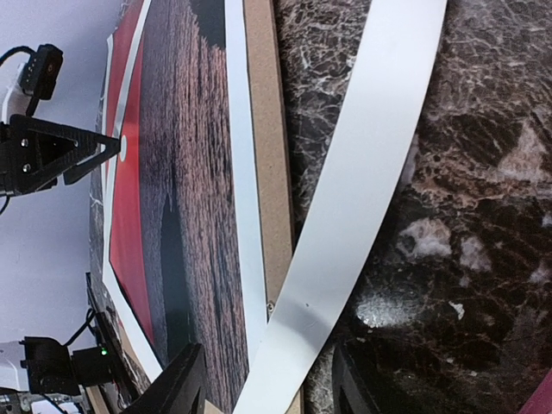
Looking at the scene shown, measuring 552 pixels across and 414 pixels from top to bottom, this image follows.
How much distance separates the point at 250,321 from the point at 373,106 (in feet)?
0.33

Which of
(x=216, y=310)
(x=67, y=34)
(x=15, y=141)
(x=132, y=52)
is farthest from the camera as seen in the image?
(x=67, y=34)

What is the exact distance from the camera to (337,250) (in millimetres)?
94

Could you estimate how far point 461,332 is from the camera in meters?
0.07

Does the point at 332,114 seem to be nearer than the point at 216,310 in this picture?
Yes

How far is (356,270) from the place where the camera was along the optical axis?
0.295 ft

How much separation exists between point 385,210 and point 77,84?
1.723ft

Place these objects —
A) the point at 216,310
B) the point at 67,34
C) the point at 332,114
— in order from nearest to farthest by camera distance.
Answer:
the point at 332,114 → the point at 216,310 → the point at 67,34

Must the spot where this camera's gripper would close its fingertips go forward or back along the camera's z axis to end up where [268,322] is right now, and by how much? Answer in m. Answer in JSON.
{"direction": "forward", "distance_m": 0.021}

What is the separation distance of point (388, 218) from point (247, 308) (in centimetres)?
7.5

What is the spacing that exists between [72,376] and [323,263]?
17.02 inches

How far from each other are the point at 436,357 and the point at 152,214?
19.8 centimetres

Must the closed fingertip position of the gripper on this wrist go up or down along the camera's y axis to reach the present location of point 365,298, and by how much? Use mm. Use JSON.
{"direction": "up", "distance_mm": 22}

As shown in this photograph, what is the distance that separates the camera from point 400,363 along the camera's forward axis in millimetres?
79

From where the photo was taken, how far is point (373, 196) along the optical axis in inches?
3.37

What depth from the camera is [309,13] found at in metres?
0.10

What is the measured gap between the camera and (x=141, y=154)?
0.23 meters

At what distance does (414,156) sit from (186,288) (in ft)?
0.47

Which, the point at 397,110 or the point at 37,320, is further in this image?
the point at 37,320

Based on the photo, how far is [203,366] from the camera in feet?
0.31

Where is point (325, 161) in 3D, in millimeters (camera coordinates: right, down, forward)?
(19, -15, 98)

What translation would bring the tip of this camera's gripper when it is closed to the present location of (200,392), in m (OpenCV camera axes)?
(-0.024, 0.012, -0.007)

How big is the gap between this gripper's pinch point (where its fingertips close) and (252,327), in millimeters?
32

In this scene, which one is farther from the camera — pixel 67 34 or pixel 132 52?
pixel 67 34

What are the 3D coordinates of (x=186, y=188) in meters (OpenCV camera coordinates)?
(-0.047, -0.011, 0.164)

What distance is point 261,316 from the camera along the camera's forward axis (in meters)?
0.12

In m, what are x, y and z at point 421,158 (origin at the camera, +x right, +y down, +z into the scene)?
(0.043, -0.014, 0.075)
